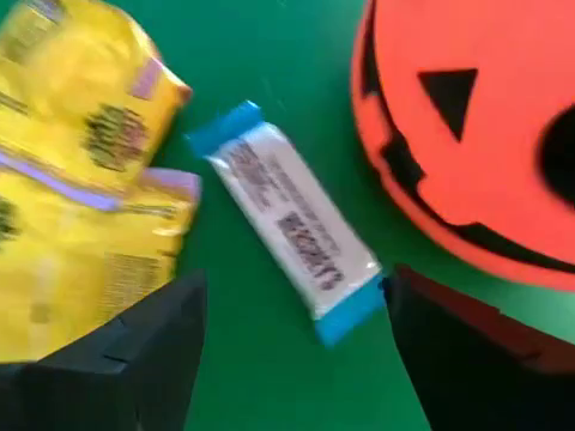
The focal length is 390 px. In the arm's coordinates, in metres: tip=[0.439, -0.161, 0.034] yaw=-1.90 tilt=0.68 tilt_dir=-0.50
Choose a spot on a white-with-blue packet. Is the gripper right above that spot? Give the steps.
White-with-blue packet: pixel (286, 222)
Spot straight below the gripper: (279, 295)
Error right in the picture ≈ 0.002 m
Error up in the picture ≈ 0.026 m
Picture right, in the arm's axes = (cos(yaw), sin(yaw)) = (cos(-1.90), sin(-1.90)) = (-0.323, -0.946)
Picture up, in the arm's axes = (-sin(yaw), cos(yaw)) = (0.946, -0.323)
Move = error right × picture right + error up × picture up = 0.002 × (-0.323, -0.946) + 0.026 × (0.946, -0.323) = (0.024, -0.010) m
Target = tip + move = (0.439, -0.161) + (0.024, -0.010) = (0.463, -0.171) m
Distance to move = √(0.024² + (-0.010)²) = 0.026 m
Lined up (within 0.02 m)? 0.026 ≥ 0.02, so no
